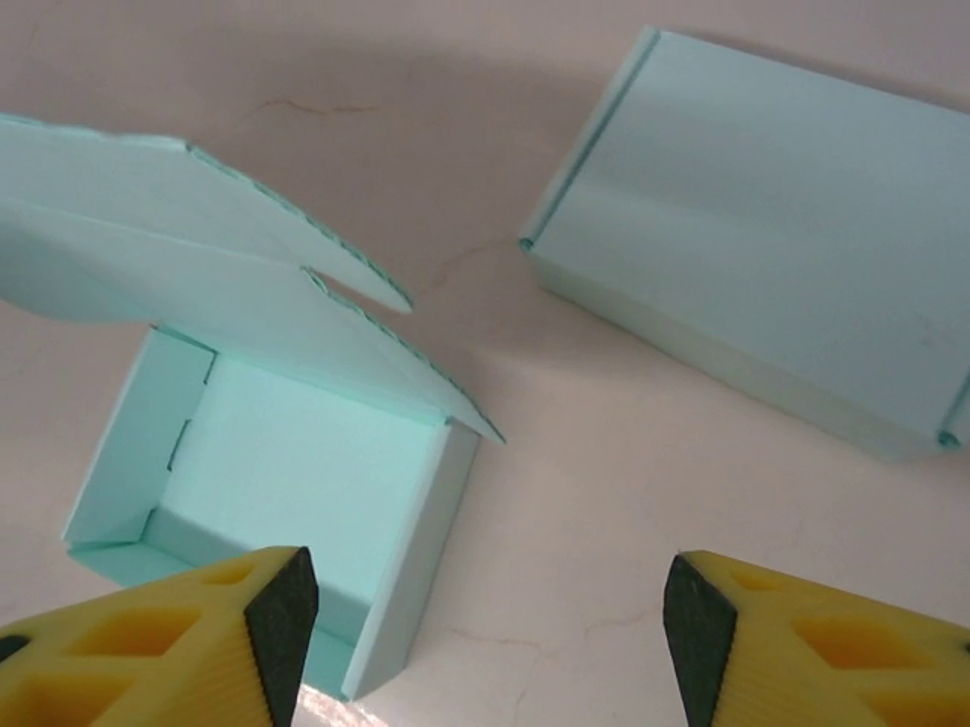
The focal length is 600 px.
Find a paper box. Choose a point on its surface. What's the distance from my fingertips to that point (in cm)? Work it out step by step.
Where the fingertips would meet: at (490, 576), depth ≈ 9.4 cm
Paper box: at (760, 212), depth ≈ 20.0 cm
Ahead = object depth - fingertip depth = 20.0 - 9.4 = 10.6 cm
Right of the fingertips ≈ 9.3 cm
Down from the fingertips ≈ -8.5 cm
Total distance = sqrt(ahead^2 + right^2 + down^2) = sqrt(10.6^2 + 9.3^2 + (-8.5)^2) = 16.5 cm
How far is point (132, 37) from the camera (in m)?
0.377
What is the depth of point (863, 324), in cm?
18.4
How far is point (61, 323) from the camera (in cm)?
33.7
